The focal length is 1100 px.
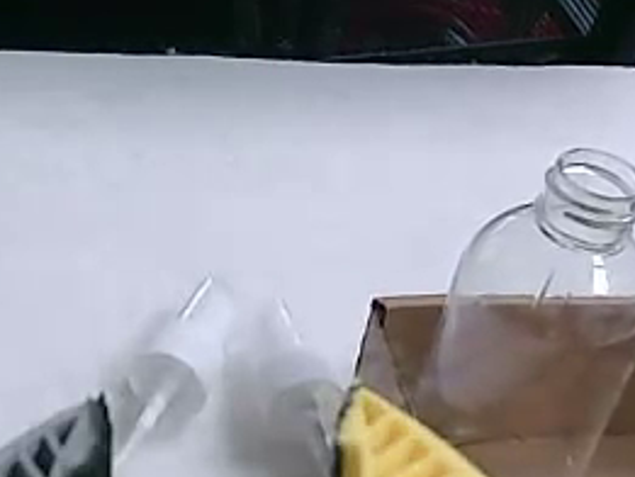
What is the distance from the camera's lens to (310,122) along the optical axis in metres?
0.463

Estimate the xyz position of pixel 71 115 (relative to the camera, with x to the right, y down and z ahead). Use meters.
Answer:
(-0.101, -0.051, 0.444)

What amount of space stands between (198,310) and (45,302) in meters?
0.050

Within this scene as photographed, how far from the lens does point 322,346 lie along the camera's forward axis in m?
0.350

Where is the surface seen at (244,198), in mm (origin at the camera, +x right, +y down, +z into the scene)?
(-27, -15, 410)

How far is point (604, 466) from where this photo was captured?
33.2cm

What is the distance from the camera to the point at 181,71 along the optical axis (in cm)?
48.8

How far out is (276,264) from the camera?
0.380 metres

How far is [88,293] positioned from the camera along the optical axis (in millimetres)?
358

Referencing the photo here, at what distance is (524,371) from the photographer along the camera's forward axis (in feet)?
0.907

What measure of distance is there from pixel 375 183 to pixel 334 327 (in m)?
0.087

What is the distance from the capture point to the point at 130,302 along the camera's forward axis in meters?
0.357

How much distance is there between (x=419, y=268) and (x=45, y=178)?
5.64 inches

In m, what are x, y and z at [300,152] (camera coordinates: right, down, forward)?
(-0.007, -0.035, 0.441)

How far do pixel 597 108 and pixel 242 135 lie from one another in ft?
0.517

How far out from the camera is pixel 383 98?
48.6cm
